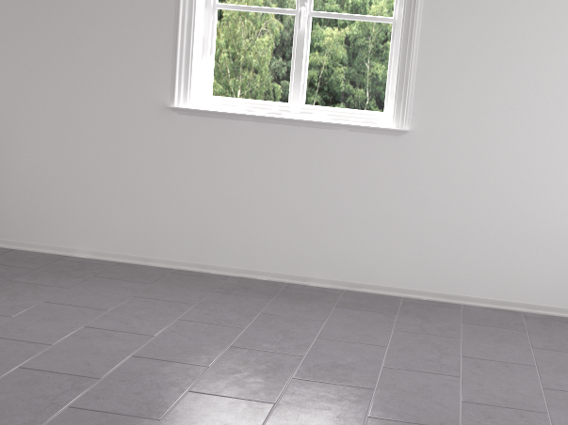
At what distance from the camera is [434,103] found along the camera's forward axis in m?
4.10

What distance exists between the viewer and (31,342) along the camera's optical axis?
3.20m

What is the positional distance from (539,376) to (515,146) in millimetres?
1290

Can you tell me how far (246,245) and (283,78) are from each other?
91cm

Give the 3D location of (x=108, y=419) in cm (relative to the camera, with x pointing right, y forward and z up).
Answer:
(-53, 257, -63)

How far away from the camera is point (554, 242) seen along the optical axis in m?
4.07

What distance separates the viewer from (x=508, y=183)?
160 inches

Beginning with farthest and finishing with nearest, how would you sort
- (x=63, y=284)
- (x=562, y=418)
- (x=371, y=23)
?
(x=371, y=23)
(x=63, y=284)
(x=562, y=418)

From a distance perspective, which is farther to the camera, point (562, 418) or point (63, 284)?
point (63, 284)

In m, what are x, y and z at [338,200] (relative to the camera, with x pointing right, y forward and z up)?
(0.28, 4.27, 0.06)

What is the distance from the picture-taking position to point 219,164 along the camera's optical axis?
4375 mm

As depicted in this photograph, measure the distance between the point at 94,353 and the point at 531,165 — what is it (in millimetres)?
2246

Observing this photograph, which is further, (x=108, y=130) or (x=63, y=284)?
(x=108, y=130)

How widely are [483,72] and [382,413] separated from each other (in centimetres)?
197

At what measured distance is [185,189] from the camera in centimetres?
444

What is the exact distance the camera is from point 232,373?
9.89ft

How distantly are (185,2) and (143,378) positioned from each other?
214 cm

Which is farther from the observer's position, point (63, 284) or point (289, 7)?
point (289, 7)

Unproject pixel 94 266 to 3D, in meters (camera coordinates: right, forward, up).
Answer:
(-0.98, 4.43, -0.28)

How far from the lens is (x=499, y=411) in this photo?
2821mm

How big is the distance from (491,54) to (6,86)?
254cm

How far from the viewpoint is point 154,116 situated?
4.41 meters

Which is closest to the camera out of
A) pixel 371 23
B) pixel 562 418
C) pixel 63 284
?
pixel 562 418
